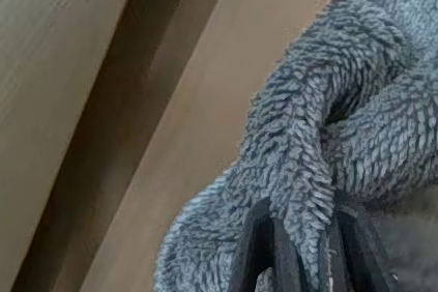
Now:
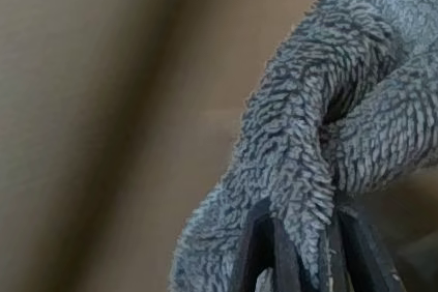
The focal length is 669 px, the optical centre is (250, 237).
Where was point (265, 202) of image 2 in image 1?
on the gripper
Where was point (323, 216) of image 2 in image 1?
on the gripper
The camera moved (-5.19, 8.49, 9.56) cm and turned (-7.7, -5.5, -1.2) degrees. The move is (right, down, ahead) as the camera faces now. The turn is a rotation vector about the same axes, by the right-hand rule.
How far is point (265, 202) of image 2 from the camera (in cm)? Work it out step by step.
In image 1: it moves with the camera, so can't triangulate
Depth ~ 11.2 cm
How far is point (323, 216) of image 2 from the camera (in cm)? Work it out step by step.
In image 1: it moves with the camera, so can't triangulate
Depth ~ 10.7 cm
